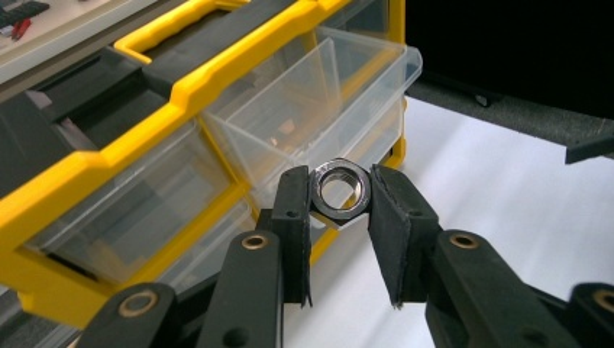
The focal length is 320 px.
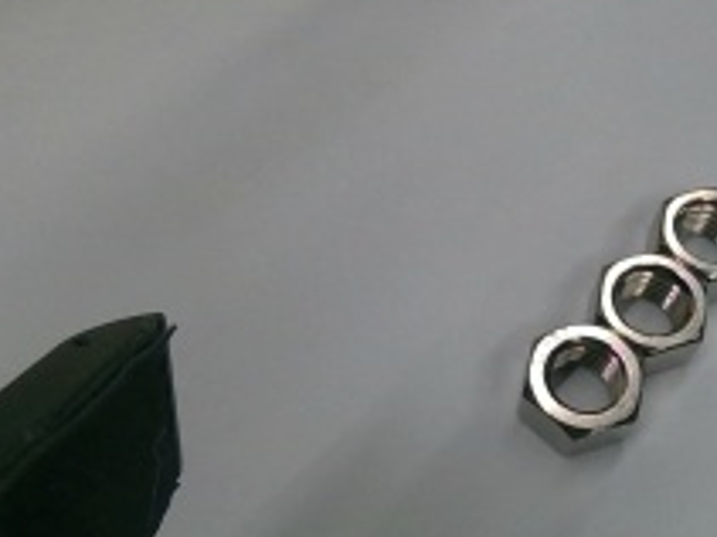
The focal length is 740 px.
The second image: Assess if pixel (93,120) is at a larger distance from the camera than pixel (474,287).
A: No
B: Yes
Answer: B: Yes
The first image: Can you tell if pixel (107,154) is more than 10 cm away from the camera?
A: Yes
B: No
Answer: A: Yes
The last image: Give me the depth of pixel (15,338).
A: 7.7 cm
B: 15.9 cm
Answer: B: 15.9 cm
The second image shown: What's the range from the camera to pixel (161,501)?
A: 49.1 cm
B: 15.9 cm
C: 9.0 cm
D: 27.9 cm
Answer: C: 9.0 cm
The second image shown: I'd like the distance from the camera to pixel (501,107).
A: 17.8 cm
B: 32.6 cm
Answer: A: 17.8 cm
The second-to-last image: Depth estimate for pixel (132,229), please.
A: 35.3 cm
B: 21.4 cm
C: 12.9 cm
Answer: B: 21.4 cm
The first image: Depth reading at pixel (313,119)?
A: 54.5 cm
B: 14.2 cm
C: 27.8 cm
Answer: C: 27.8 cm
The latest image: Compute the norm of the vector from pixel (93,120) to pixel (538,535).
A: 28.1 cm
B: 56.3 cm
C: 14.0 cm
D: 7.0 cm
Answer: C: 14.0 cm
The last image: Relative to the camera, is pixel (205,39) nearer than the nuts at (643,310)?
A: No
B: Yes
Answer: A: No
